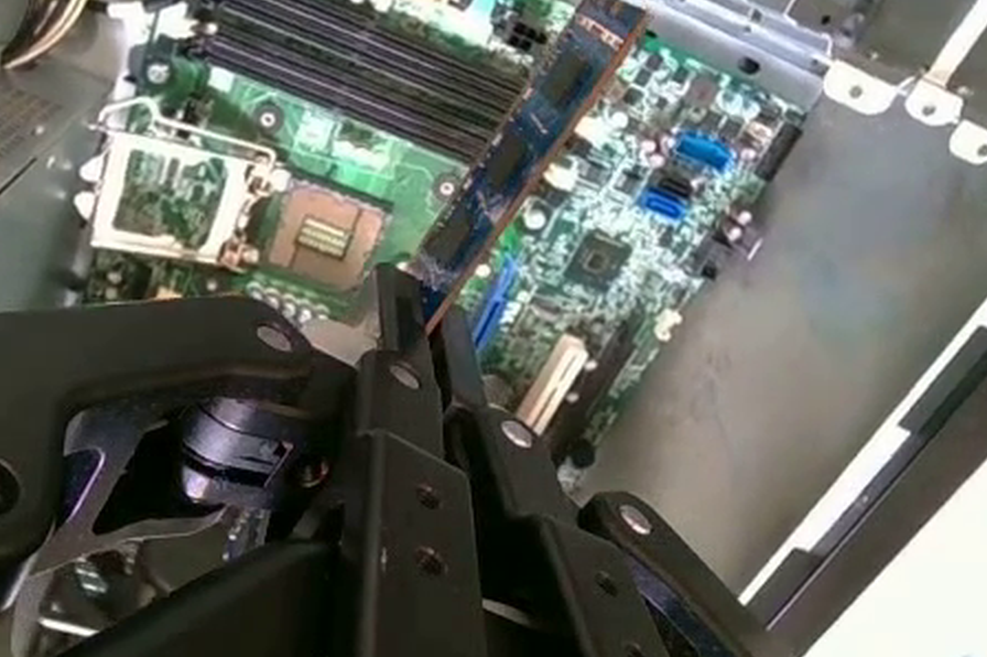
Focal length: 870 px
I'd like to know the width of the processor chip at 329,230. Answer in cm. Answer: 4.0 cm
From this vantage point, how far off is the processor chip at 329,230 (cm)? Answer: 35.5 cm
